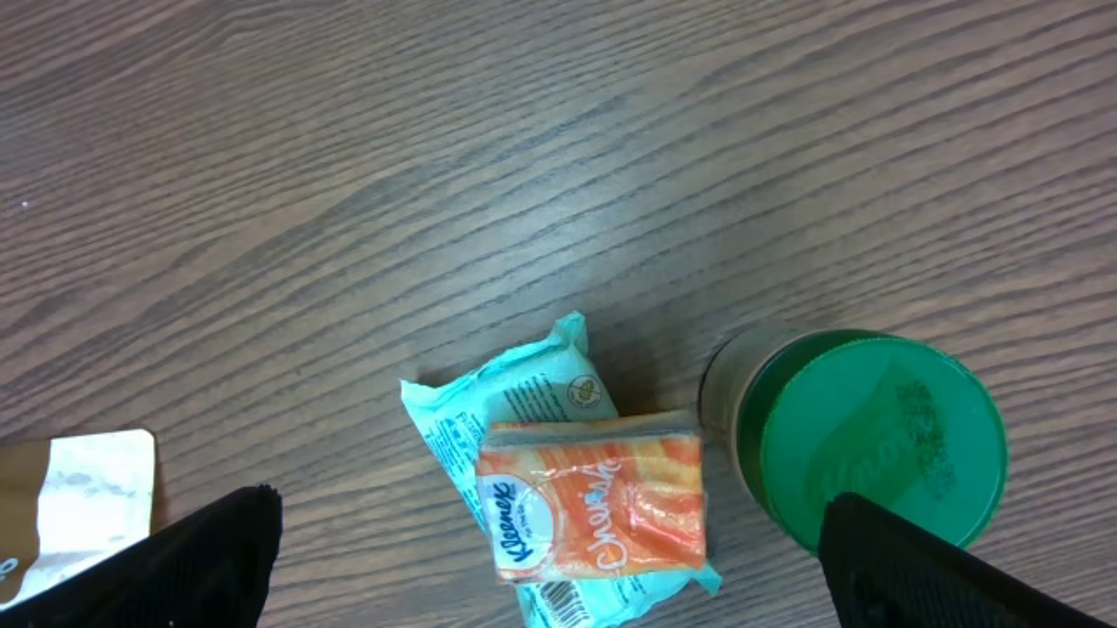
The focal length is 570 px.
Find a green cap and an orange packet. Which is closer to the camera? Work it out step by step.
Green cap: pixel (882, 428), depth ≈ 15.2 cm
Orange packet: pixel (587, 485), depth ≈ 18.7 cm
Depths: 15.2 < 18.7
Closer: green cap
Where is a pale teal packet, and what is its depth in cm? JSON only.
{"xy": [536, 384], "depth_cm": 20.8}
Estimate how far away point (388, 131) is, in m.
0.24
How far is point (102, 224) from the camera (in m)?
0.25
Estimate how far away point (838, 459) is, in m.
0.15
